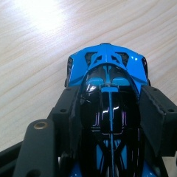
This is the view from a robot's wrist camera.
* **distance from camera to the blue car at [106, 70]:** 0.118 meters.
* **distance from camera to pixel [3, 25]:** 0.193 meters.
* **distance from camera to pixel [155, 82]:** 0.152 meters.
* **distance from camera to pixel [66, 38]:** 0.181 meters.
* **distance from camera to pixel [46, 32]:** 0.186 meters.
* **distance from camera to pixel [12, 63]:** 0.166 meters.
